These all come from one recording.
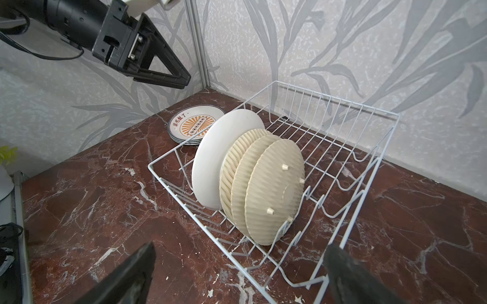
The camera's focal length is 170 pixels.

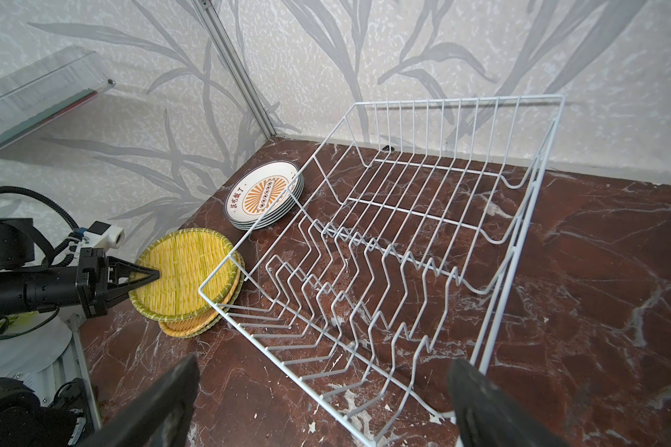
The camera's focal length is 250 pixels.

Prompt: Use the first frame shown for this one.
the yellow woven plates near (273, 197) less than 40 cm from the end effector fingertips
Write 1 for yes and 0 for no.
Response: 1

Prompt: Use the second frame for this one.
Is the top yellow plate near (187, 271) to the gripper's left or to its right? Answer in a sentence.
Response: Relative to the gripper, the top yellow plate near (187, 271) is on the left.

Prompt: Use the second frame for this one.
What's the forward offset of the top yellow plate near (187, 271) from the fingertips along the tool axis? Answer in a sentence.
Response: The gripper's remaining advance to be level with the top yellow plate near (187, 271) is 32 cm.

